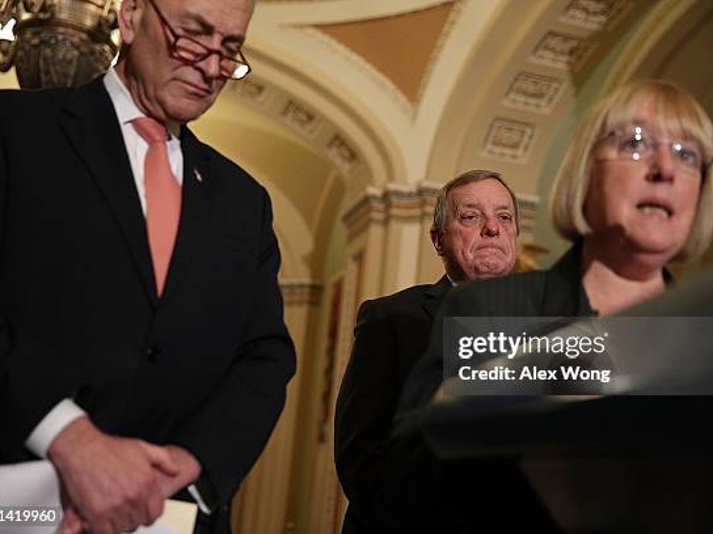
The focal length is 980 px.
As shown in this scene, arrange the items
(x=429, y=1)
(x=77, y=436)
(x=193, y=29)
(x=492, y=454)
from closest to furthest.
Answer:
(x=492, y=454)
(x=77, y=436)
(x=193, y=29)
(x=429, y=1)

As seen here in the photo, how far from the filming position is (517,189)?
9.60 meters

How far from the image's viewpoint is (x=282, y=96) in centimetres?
1056

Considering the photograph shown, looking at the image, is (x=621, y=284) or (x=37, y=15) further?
(x=37, y=15)

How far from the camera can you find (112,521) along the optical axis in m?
1.47

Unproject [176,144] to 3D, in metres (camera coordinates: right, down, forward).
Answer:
(-0.34, -0.23, 1.88)

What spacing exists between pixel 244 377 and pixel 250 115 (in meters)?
10.9

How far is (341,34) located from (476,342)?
29.8 ft

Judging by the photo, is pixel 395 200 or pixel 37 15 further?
pixel 395 200

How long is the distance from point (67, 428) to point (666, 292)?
92 cm

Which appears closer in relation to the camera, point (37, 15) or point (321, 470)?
point (37, 15)

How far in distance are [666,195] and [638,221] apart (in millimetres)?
53

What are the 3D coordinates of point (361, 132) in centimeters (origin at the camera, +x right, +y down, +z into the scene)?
(5, -141, 1031)

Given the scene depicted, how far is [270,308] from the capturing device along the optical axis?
6.30 feet

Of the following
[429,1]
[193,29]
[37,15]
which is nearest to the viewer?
[193,29]

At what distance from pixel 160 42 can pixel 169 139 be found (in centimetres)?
18

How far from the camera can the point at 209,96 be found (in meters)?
1.80

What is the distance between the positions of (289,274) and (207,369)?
41.2ft

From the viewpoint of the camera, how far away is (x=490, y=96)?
30.9 feet

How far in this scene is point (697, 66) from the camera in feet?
26.6

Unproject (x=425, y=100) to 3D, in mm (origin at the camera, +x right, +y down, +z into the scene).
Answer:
(695, -1687, 9905)

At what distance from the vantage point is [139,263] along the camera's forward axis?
5.46 feet

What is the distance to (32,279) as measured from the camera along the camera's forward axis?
163cm
